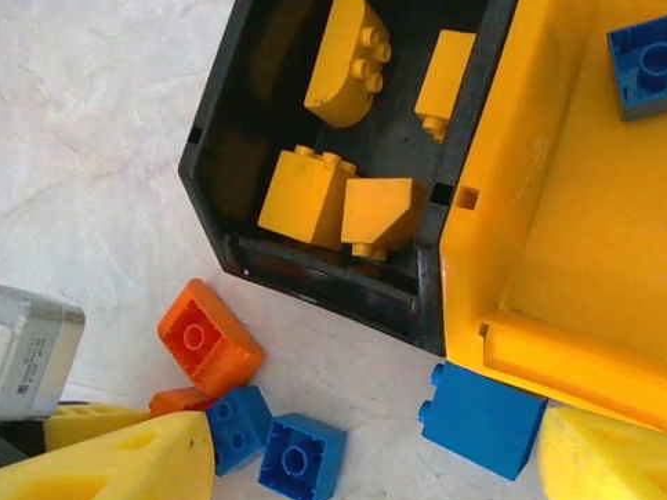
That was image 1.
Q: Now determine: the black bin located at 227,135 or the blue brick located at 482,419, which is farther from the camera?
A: The black bin
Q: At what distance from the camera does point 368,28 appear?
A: 9.9in
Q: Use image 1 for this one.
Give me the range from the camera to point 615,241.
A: 8.3in
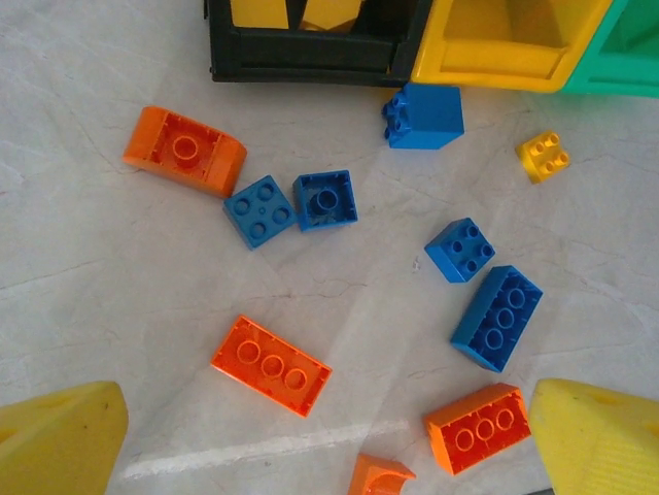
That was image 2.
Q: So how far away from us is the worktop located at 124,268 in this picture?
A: 8.8in
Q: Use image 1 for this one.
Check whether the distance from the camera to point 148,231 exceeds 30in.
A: No
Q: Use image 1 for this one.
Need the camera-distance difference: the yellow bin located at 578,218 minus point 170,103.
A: -5.3in
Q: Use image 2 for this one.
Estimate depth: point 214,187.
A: 8.8in
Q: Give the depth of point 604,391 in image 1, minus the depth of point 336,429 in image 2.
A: -2.8in
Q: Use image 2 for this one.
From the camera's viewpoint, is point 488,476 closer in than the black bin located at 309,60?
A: No
